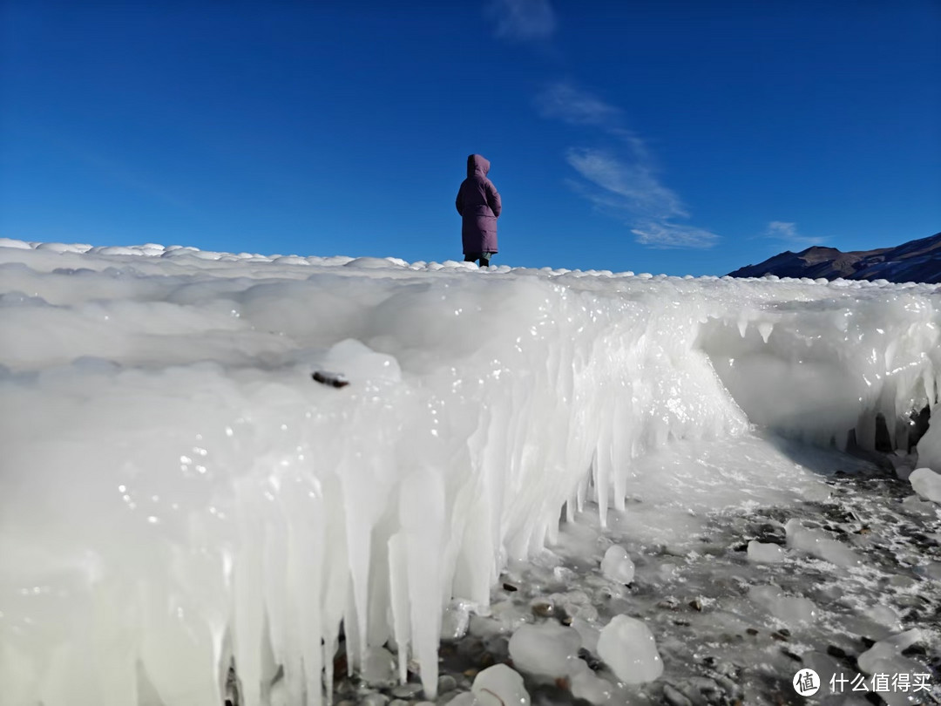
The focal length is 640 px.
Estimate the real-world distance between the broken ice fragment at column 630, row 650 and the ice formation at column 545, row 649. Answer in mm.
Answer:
Best guess: 104 mm.
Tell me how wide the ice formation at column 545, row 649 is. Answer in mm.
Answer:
About 87 mm.
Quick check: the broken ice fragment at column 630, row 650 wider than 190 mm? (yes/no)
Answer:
No
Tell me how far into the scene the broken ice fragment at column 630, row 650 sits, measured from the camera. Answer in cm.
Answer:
Approximately 79.6 cm.
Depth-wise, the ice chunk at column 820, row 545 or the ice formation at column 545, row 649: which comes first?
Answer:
Looks like the ice formation.
